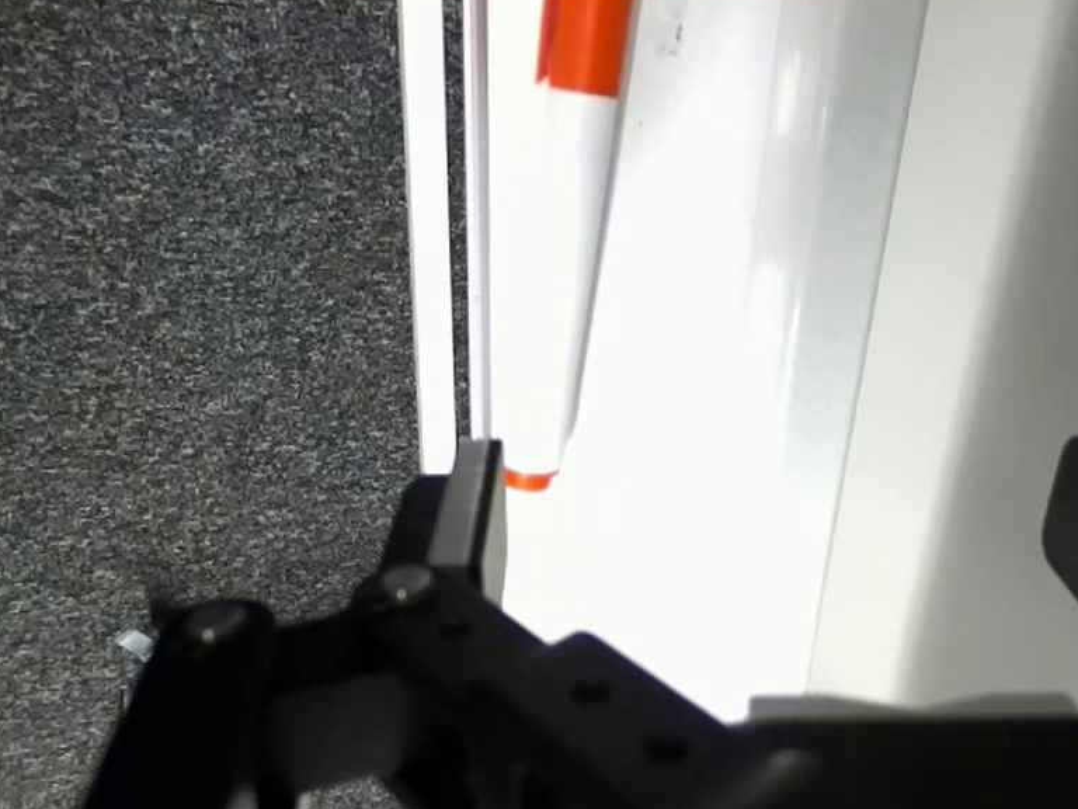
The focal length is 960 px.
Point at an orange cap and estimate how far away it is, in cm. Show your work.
Pixel: (586, 76)
Opposite edges: (540, 32), (628, 41)
Size in pixels = √((628 - 540)² + (41 - 32)²) = 88 px
Real size ≈ 1.8 cm
Depth = focal length · real size / size in pixels = 960 · 1.8 / 88 = 19.6 cm
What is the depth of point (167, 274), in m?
0.81
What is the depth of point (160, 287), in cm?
80.8
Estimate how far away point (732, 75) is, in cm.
22.2
